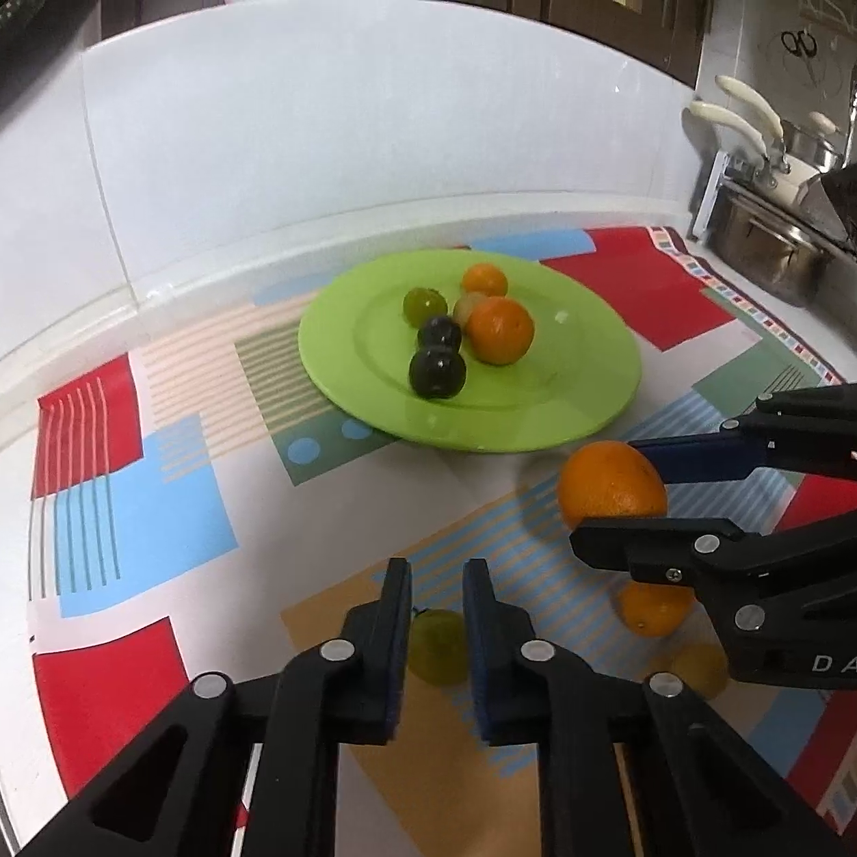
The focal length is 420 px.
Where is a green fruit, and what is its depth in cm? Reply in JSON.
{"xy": [424, 304], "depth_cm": 25.1}
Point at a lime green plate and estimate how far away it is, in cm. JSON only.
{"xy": [576, 377], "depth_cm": 24.1}
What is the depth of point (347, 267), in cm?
29.5
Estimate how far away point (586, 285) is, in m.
0.334
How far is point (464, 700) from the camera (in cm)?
13.8
